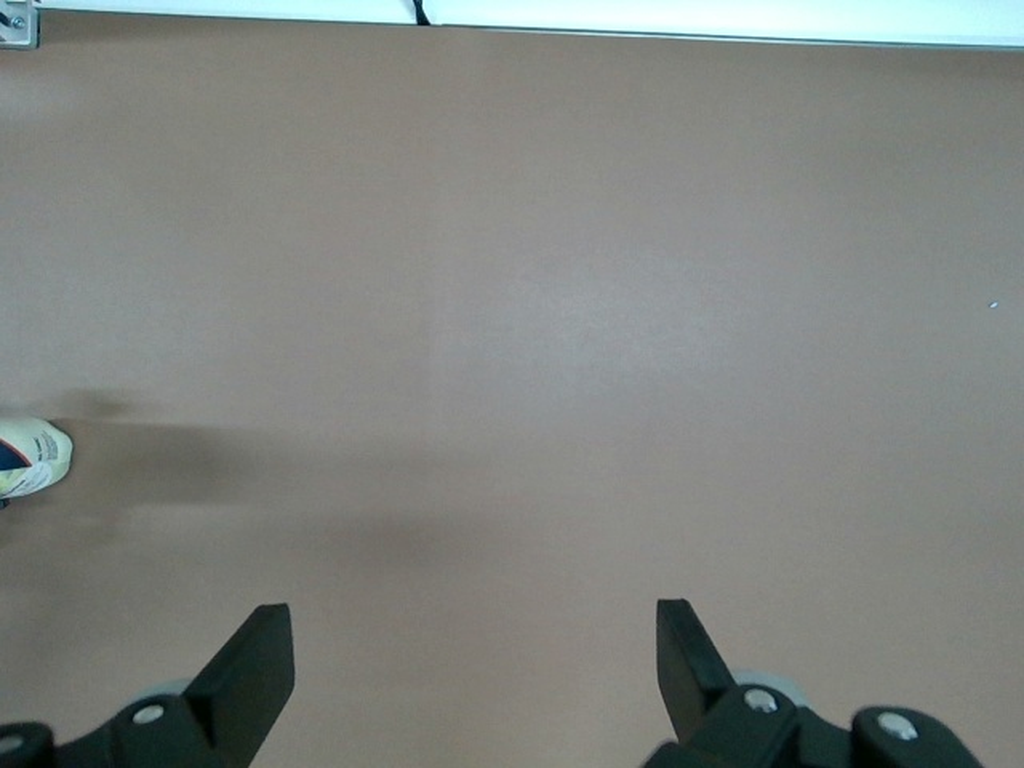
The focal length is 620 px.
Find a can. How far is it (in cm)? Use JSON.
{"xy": [32, 455], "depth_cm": 55.4}
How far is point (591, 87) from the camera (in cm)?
63.3
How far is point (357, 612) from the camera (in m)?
0.630
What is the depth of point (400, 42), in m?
0.627
